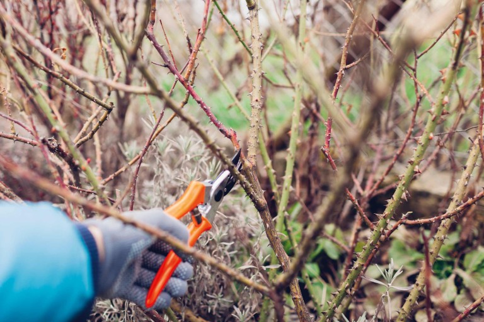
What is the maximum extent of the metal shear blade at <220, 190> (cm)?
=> The maximum extent of the metal shear blade at <220, 190> is roughly 9.2cm.
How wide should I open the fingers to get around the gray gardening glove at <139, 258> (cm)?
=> The real width of the gray gardening glove at <139, 258> is roughly 10.5cm.
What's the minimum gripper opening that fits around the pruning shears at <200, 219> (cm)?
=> The span of the pruning shears at <200, 219> from edge to edge is 5.4cm.
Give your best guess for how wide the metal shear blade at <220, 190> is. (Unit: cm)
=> To grasp the metal shear blade at <220, 190>, the gripper must open about 2.4cm.
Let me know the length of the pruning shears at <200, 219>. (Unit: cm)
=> The real-world length of the pruning shears at <200, 219> comes to approximately 21.4cm.
